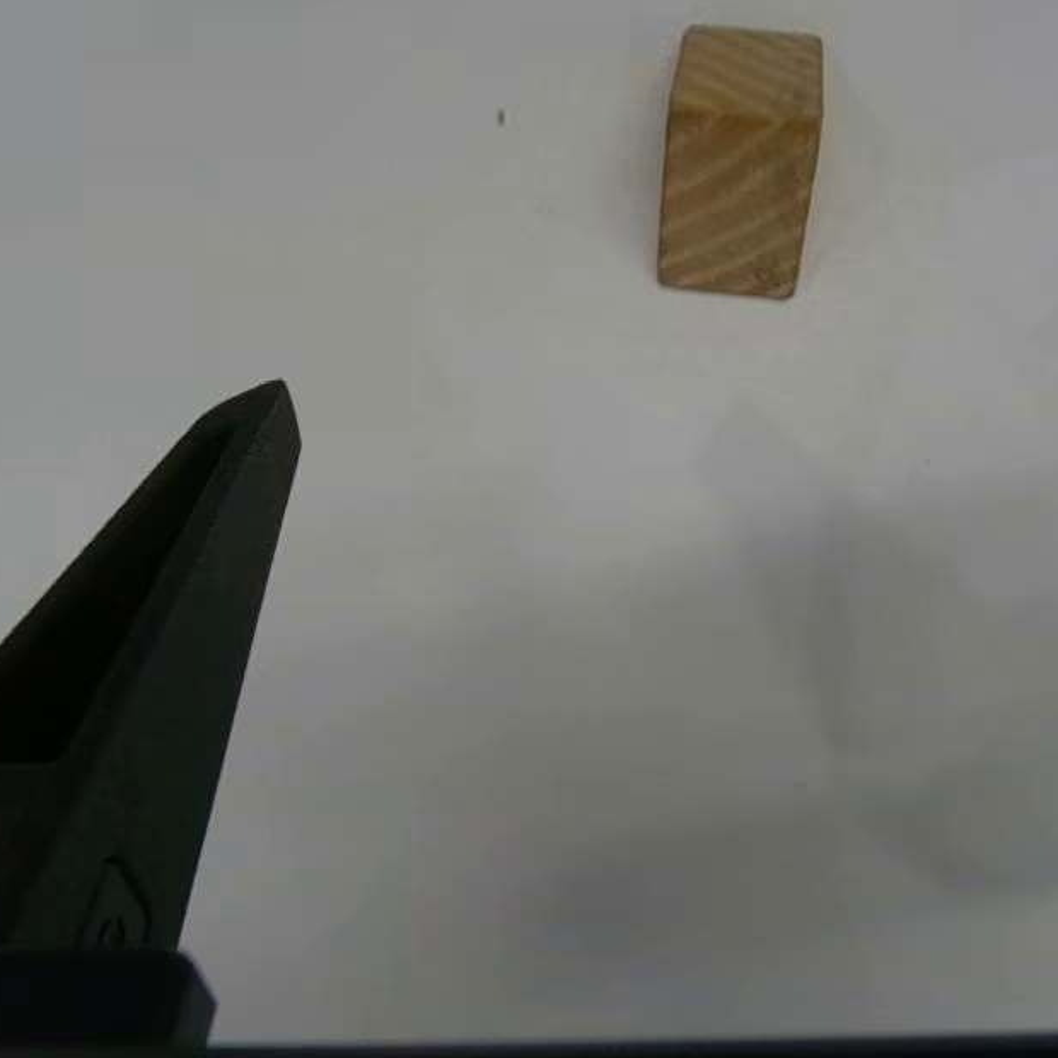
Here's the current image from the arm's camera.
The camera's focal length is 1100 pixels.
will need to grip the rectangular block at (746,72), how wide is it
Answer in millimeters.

Around 24 mm, I'd say.

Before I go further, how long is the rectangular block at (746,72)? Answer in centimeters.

4.6 cm or so.

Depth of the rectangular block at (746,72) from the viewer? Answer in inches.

Approximately 7.2 in.

